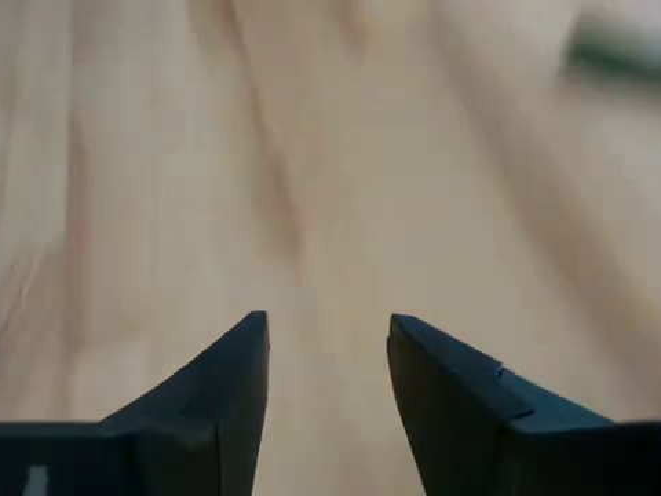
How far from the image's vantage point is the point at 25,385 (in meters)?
0.22

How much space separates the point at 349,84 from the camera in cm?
29.0

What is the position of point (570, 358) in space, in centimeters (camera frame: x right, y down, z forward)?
(10.3, 4.8, 20.1)

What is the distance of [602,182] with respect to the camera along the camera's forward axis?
0.781 feet

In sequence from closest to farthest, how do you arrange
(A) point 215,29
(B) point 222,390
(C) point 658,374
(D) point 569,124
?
(B) point 222,390 < (C) point 658,374 < (D) point 569,124 < (A) point 215,29

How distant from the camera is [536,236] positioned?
22.8cm

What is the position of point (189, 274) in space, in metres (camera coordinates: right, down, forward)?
(-0.078, 0.015, 0.239)

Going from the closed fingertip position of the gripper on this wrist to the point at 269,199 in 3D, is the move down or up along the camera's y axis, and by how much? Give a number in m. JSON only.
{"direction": "up", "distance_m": 0.048}

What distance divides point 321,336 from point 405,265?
0.06 meters

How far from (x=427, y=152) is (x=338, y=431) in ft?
0.52

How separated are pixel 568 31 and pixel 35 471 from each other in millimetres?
343

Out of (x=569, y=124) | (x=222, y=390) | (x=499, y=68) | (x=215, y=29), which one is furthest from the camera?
(x=215, y=29)

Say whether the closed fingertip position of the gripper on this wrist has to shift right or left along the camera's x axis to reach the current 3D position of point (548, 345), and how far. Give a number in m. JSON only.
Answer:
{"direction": "right", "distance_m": 0.095}

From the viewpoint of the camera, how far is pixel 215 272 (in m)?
0.24

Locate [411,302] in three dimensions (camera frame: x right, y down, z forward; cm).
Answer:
(3.8, 2.6, 22.0)

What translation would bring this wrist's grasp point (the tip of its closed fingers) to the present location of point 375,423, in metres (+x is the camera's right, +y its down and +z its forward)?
(0.018, 0.057, 0.087)

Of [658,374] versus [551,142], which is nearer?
[658,374]

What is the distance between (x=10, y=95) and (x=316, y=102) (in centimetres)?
24.7

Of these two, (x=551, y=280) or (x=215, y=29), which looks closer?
(x=551, y=280)

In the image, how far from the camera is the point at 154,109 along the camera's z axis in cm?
30.1

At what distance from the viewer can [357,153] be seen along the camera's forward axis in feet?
0.86

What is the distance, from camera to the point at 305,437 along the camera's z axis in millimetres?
196

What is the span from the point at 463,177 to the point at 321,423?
0.485 feet

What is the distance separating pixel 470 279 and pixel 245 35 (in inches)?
9.38

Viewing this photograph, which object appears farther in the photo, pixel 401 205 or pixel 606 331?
pixel 401 205

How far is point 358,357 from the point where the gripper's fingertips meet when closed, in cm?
10.6

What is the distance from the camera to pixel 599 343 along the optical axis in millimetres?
203
